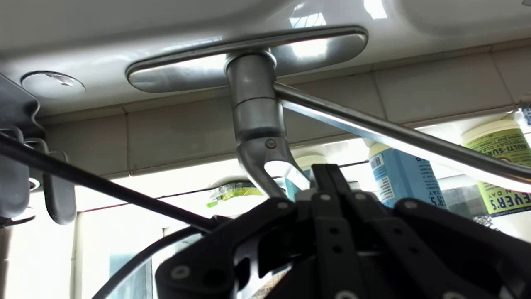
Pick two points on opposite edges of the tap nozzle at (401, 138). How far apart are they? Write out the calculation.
True span ≈ 2.0 cm
Edge pixels: (398, 149), (406, 127)
Apparent span = √((406 − 398)² + (149 − 127)²) = 23 px
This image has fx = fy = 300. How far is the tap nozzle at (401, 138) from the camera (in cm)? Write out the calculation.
Depth = focal length × true span / apparent span = 300 × 2.0 / 23 = 26.1 cm
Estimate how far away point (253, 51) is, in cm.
29.3
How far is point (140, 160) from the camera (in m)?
0.35
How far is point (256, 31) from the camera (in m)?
0.28
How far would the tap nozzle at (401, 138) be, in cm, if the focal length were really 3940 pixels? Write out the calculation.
Depth = focal length × true span / apparent span = 3940 × 2.0 / 23 = 342.6 cm
